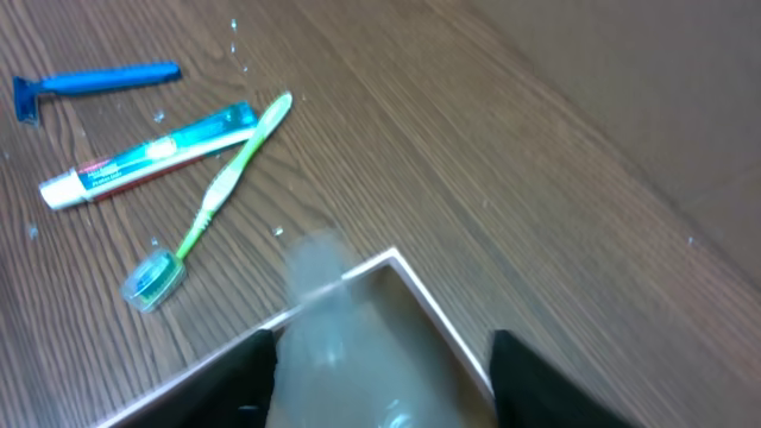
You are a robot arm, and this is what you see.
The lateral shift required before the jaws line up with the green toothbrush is 0.133 meters left.
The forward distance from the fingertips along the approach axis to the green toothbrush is 0.121 meters.
